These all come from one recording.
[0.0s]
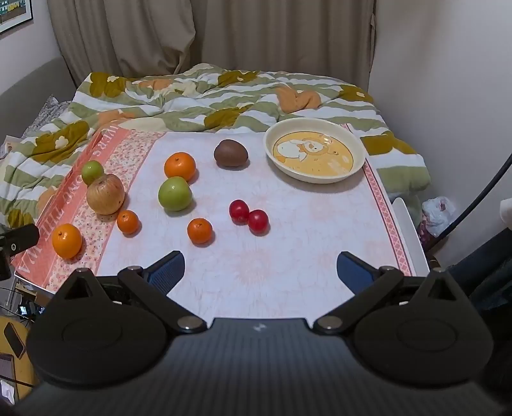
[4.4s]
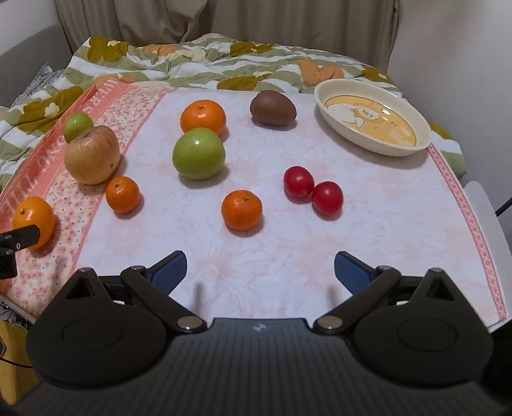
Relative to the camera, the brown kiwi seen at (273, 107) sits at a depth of 30.3 cm.
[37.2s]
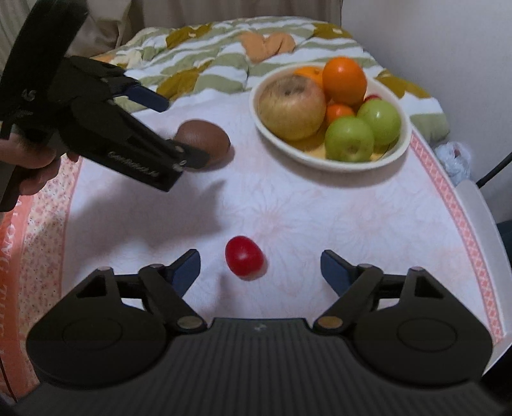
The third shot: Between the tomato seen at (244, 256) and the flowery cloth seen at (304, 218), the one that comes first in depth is the tomato.
